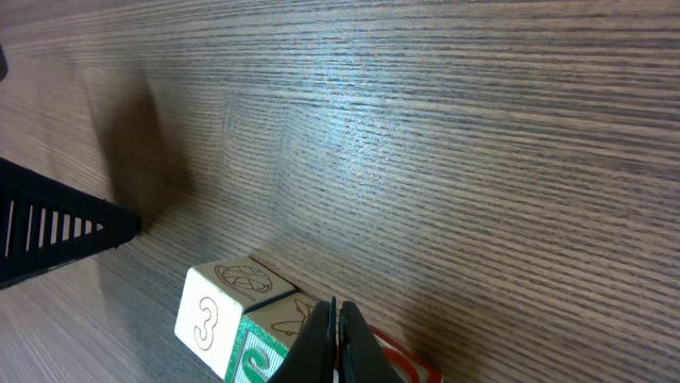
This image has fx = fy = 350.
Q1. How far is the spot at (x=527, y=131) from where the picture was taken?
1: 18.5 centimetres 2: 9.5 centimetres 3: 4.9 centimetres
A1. 2: 9.5 centimetres

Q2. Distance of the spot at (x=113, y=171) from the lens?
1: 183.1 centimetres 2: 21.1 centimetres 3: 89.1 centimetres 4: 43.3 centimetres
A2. 2: 21.1 centimetres

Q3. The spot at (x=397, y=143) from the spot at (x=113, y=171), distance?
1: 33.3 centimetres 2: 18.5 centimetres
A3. 2: 18.5 centimetres

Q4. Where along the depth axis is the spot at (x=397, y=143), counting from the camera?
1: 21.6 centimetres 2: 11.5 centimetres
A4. 2: 11.5 centimetres

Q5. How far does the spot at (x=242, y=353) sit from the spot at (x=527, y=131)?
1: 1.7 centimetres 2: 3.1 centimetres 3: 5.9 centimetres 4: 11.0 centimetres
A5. 4: 11.0 centimetres

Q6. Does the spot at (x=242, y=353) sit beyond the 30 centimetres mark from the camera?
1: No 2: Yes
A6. 1: No

